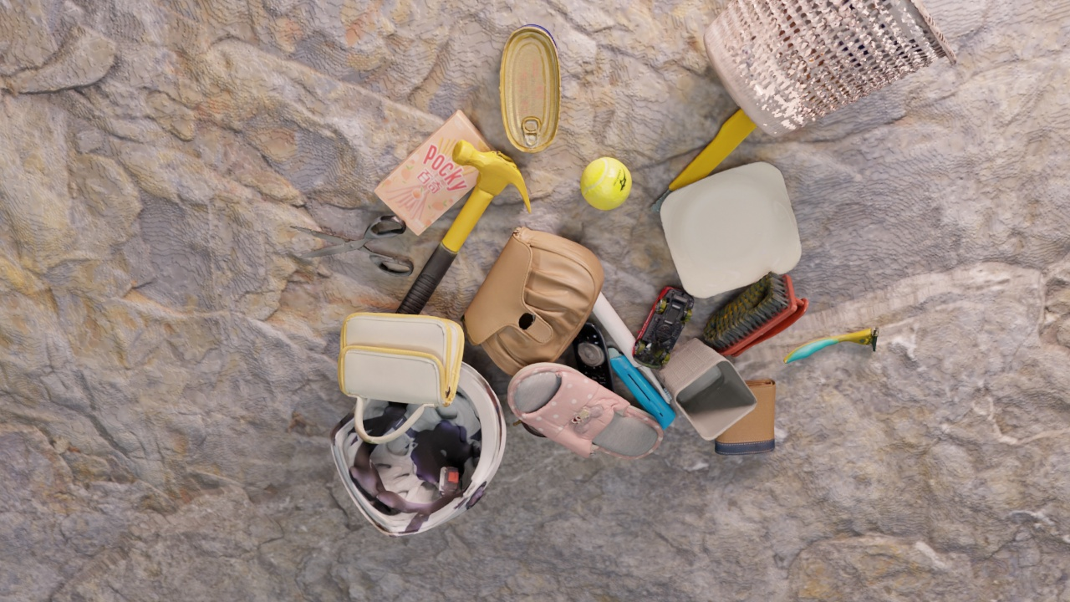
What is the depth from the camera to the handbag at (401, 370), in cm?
102.8
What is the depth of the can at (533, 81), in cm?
93.8
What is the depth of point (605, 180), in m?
0.943
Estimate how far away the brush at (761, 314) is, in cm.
103.6
